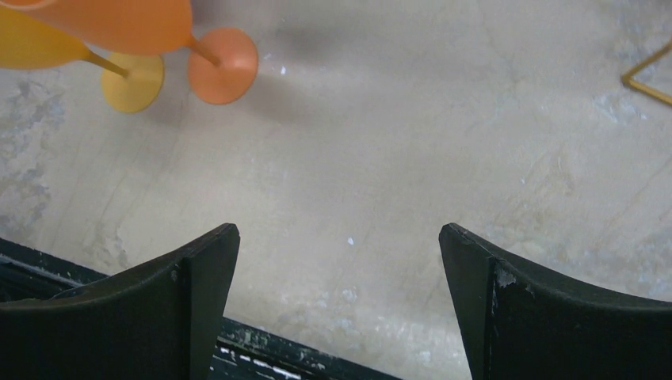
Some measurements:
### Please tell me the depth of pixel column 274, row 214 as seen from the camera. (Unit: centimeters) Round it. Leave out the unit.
31

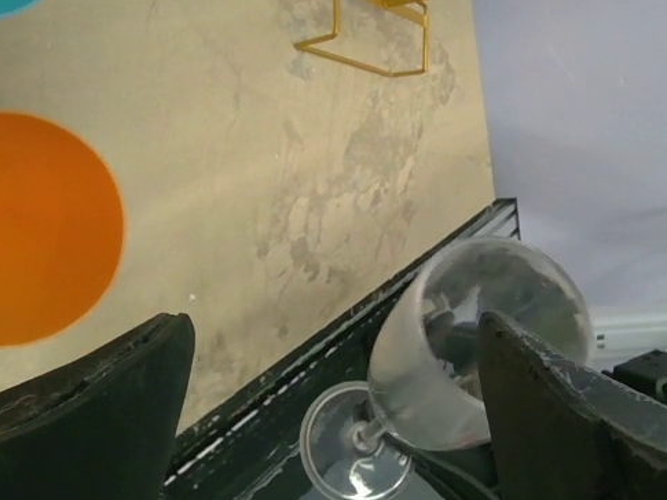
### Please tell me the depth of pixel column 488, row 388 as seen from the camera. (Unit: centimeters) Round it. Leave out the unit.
13

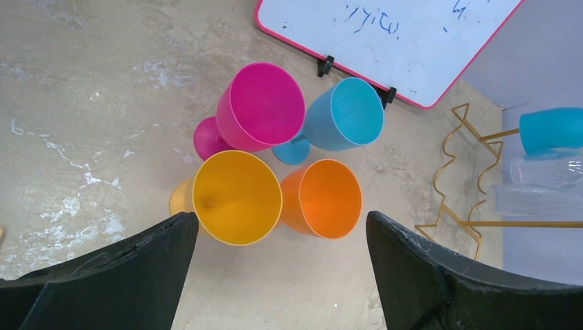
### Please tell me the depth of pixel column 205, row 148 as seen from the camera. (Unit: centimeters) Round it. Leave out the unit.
41

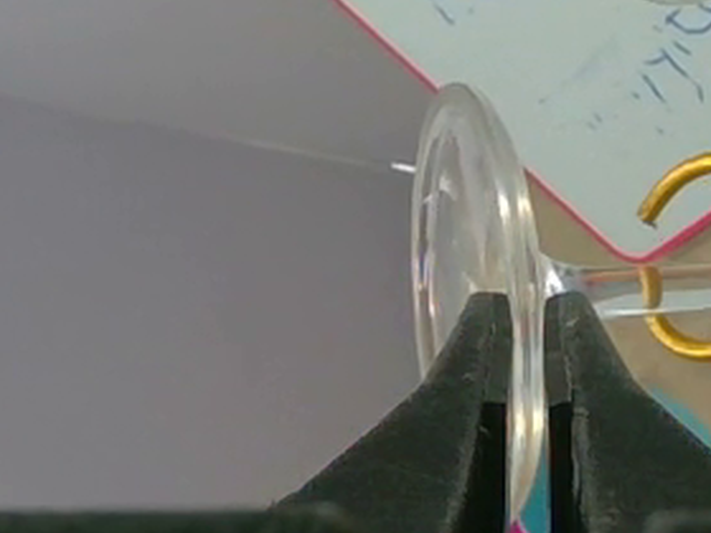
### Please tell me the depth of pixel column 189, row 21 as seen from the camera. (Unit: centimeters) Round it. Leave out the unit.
89

